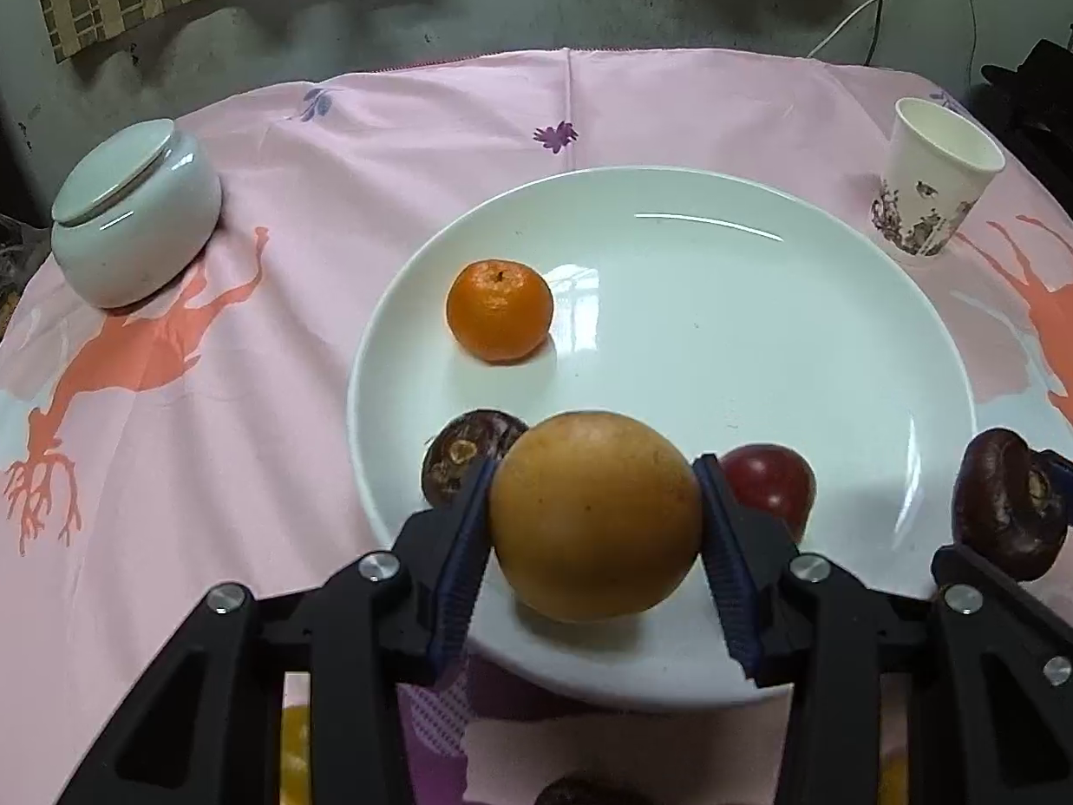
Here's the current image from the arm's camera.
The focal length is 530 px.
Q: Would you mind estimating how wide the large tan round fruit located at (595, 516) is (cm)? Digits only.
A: 4
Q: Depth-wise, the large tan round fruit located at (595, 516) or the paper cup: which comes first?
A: large tan round fruit
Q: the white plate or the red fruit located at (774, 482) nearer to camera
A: red fruit
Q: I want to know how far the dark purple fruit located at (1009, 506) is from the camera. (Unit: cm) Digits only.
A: 10
